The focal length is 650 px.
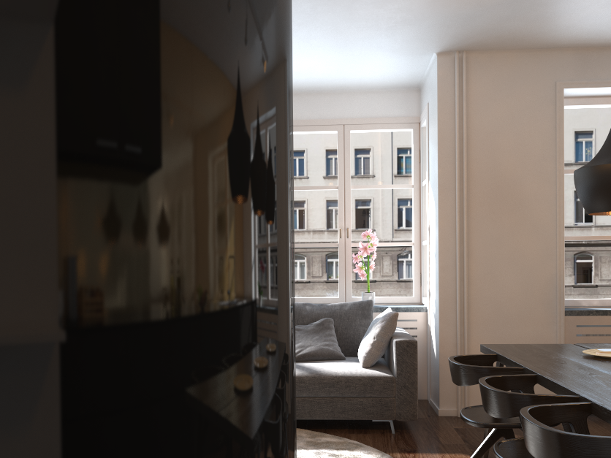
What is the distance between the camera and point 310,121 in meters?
6.06

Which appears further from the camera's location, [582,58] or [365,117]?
[365,117]

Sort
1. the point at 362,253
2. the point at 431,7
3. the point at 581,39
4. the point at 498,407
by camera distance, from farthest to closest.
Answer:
the point at 362,253 > the point at 581,39 > the point at 431,7 > the point at 498,407

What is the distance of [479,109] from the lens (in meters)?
5.05

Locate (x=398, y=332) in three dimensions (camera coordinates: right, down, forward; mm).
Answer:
(710, 789, 4882)

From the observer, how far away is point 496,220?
4.99m

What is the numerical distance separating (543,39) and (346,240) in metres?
2.30

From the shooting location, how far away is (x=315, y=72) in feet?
18.1

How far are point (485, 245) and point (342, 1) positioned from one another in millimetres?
2105

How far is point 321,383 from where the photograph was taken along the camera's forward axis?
4.39m

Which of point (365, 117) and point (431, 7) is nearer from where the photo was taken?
point (431, 7)

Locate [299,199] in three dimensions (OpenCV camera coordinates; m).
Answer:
(-0.58, -2.80, 61.53)

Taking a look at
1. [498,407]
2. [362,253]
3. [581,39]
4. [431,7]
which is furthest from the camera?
[362,253]

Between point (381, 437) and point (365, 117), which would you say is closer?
point (381, 437)

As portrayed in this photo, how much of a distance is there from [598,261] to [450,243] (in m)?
48.1

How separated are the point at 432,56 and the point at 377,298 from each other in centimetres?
214

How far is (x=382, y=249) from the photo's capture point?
58898 millimetres

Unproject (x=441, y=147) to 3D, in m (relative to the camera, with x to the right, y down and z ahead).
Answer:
(1.04, -0.62, 5.05)

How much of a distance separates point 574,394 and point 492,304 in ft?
8.65

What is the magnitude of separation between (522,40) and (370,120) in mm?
1583

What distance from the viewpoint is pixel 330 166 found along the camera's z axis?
61029 millimetres

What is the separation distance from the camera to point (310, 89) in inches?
237

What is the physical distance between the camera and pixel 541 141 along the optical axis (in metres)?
5.01
